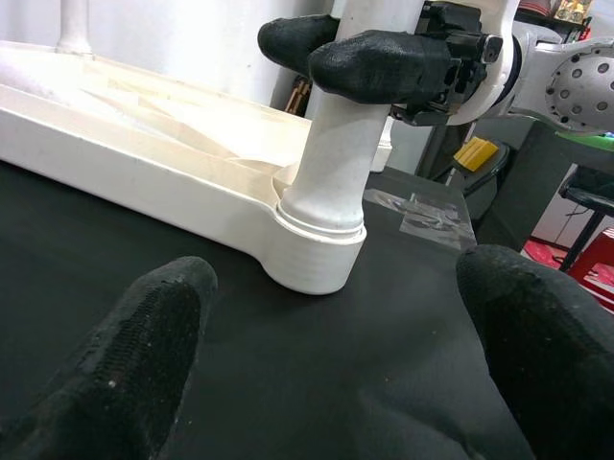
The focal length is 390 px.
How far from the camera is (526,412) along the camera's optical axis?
7.1 centimetres

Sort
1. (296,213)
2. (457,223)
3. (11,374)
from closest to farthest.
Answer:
(11,374), (296,213), (457,223)

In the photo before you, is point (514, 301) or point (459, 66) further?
point (459, 66)

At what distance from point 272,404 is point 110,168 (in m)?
0.197

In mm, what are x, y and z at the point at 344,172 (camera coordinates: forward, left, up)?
(217, -18, 33)

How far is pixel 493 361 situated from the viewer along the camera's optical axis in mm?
81

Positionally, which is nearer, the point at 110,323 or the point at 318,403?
the point at 110,323

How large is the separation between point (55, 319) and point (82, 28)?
17.50 inches

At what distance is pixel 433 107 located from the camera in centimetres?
20.6

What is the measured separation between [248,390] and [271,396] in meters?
0.011

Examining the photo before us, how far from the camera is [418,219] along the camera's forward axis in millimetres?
461

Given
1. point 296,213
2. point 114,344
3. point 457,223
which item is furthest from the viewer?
point 457,223

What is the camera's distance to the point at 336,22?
0.206 metres

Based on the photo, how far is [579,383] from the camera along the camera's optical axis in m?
0.062

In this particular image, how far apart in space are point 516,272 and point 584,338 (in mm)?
18

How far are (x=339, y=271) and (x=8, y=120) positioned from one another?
258 mm

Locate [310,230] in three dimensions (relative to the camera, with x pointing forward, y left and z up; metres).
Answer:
(0.228, 0.001, 0.000)

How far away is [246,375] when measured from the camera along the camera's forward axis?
183mm

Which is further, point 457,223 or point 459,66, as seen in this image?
point 457,223

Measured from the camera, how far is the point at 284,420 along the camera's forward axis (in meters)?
0.166

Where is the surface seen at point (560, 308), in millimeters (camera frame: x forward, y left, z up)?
(68, -43, -13)

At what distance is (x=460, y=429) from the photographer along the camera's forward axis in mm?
187

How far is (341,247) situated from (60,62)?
404mm
